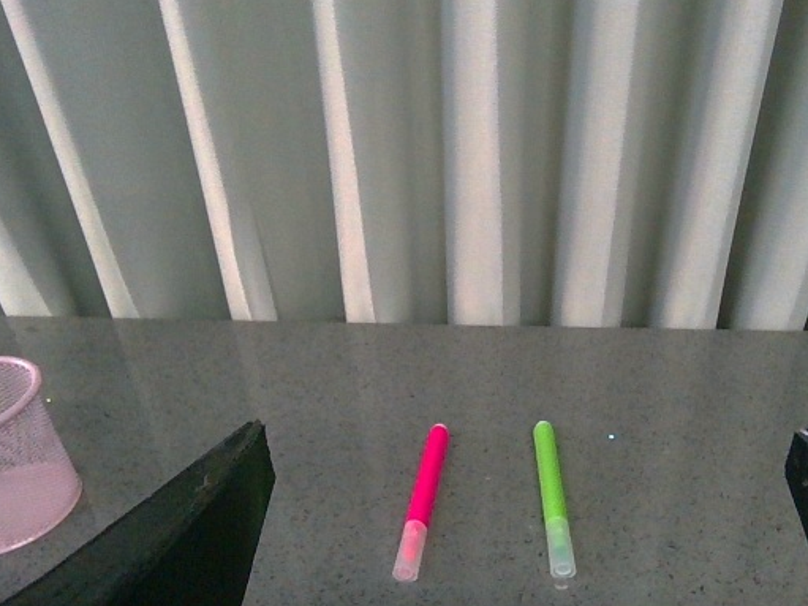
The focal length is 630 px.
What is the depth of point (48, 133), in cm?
55.8
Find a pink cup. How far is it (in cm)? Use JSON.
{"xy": [18, 477], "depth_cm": 39.2}
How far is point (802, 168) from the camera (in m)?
0.559
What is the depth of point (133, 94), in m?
0.578
